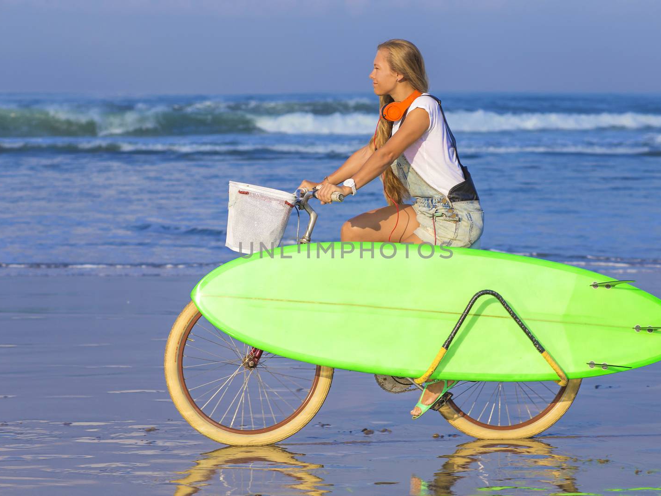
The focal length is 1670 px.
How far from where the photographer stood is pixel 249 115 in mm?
61652

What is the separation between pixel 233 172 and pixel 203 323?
72.7 ft

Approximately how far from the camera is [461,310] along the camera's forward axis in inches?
302

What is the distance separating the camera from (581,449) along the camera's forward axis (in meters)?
7.59

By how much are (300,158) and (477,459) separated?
35202mm

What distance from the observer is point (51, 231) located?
69.0ft

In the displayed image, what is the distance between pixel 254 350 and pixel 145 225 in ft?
46.3

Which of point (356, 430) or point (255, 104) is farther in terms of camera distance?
point (255, 104)

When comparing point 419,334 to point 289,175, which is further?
point 289,175

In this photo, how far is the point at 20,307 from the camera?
13.5 meters

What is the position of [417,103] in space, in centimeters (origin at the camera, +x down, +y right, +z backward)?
(-65, 39, -749)

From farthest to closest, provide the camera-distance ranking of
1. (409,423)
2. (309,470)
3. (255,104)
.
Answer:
1. (255,104)
2. (409,423)
3. (309,470)

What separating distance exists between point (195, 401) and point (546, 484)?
9.19 ft

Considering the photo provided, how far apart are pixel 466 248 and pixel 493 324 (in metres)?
0.38

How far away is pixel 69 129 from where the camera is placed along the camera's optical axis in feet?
189

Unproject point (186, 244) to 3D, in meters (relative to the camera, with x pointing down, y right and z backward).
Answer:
(-0.04, -1.73, -19.95)

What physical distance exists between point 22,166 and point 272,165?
5839 mm

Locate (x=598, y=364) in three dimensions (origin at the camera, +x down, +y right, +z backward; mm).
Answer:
(550, 1264, -7865)

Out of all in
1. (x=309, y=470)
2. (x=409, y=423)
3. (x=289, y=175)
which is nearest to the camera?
(x=309, y=470)

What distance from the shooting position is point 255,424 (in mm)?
8347

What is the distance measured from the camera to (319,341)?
7622mm

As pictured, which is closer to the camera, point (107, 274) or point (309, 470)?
point (309, 470)

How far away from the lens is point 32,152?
4466 centimetres
